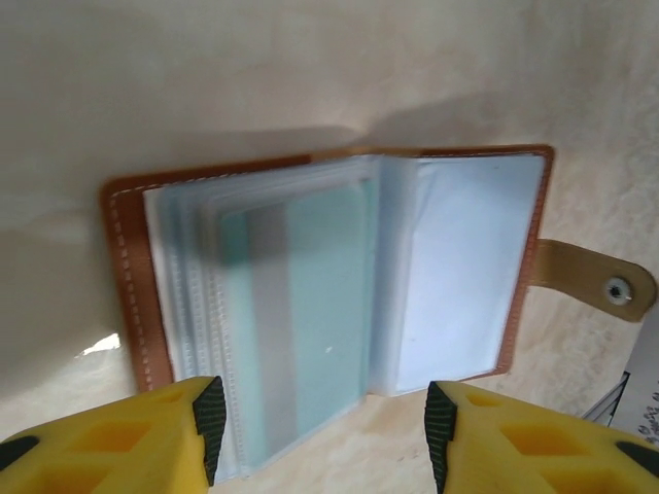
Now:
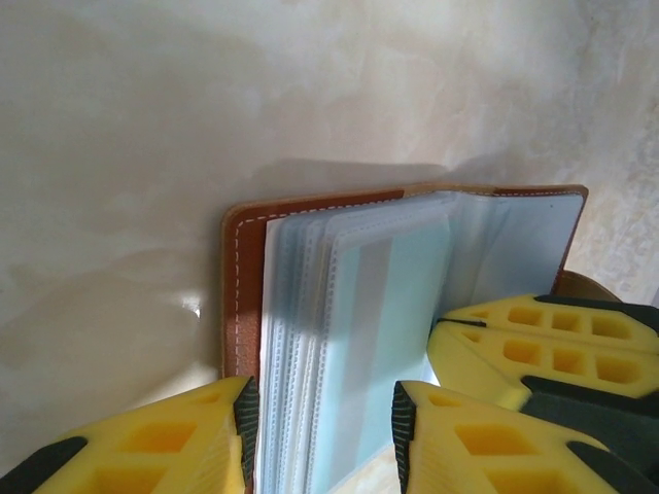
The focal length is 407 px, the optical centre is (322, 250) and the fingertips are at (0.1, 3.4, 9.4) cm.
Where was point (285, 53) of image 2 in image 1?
[182, 20]
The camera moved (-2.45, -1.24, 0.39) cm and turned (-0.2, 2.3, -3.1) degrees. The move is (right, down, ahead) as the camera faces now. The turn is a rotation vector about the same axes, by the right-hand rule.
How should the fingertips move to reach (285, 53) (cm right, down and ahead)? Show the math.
In image 1: (182, 20)
Lens distortion: small
Corrected for the turn = (182, 20) rotated by (0.2, -2.3, 3.1) degrees = (176, 7)
Disparity in x = 176 − 285 = -109 px
Pixels from centre = 176 − 322 = -146 px
Depth = (focal length × move right − pixels from centre × move ahead) ÷ disparity = (407 × (-2.45) − (-146) × 0.39) ÷ (-109) = (-997.15 − (-56.94)) ÷ (-109) = -940.21 ÷ (-109) = 8.6 cm
Right of the camera = (x − centre x) × depth ÷ focal length = (285 − 322) × 8.6 ÷ 407 = -0.8 cm
Down from the camera = (y − centre y) × depth ÷ focal length = (53 − 250) × 8.6 ÷ 407 = -4.2 cm
From the fingertips = (right, down, depth) − fingertips = (-0.8, -4.2, 8.6) − (0.1, 3.4, 9.4) = (-0.9, -7.6, -0.8) cm
Would the fingertips close on that exact spot? no
